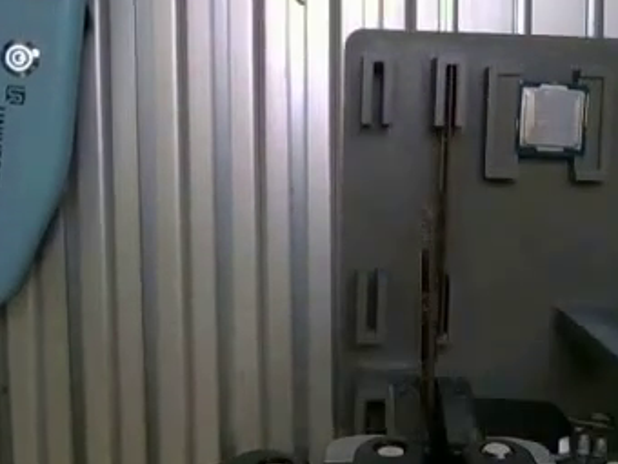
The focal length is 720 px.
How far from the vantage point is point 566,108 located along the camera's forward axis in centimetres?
35.0

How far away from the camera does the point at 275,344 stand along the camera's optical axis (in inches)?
15.38

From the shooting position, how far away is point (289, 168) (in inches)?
14.96

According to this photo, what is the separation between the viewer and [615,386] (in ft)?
1.23

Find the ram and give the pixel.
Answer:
(435, 239)

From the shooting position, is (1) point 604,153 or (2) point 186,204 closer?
(1) point 604,153

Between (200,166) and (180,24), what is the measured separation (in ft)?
0.24

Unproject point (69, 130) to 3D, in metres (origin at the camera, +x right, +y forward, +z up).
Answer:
(-0.114, 0.355, 0.049)

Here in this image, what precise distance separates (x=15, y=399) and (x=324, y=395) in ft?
0.54

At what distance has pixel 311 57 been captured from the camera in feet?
1.22

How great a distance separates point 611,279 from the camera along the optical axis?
0.37 meters

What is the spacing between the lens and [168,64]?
376mm

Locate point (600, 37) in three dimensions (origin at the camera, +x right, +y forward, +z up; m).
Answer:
(0.154, 0.363, 0.103)

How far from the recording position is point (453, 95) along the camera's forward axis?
34.5cm

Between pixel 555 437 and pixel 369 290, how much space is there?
0.374 feet

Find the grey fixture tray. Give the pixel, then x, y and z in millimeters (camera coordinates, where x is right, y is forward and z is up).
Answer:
[518,286], at (111, 372, -29)

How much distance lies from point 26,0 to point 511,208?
25.7 centimetres

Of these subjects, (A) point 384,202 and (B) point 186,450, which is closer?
(A) point 384,202

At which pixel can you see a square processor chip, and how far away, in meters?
(551, 115), 0.351 meters
